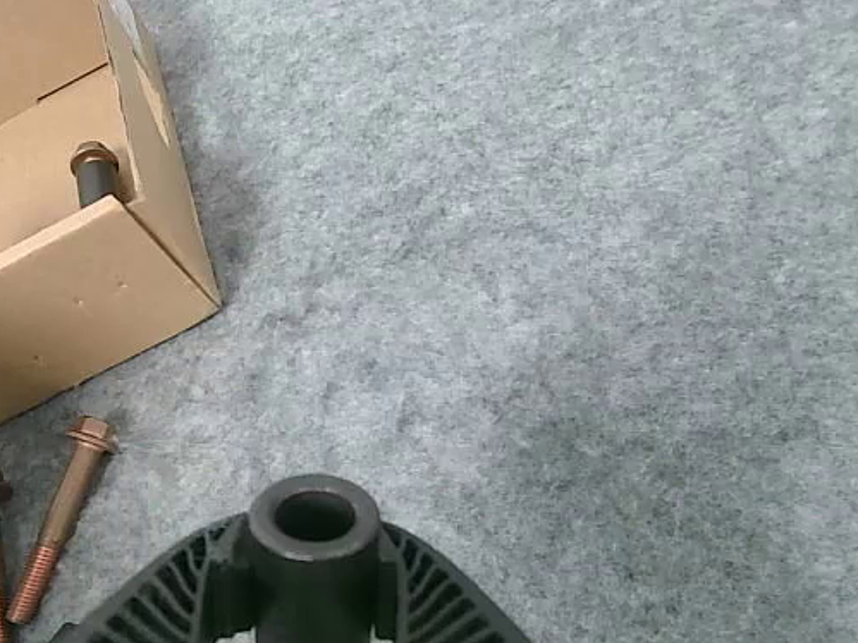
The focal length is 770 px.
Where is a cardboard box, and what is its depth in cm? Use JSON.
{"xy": [16, 317], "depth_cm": 26.6}
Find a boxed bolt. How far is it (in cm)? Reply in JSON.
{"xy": [95, 169], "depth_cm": 33.8}
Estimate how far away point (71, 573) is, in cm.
27.3
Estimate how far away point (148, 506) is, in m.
0.274
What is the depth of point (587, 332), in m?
0.248
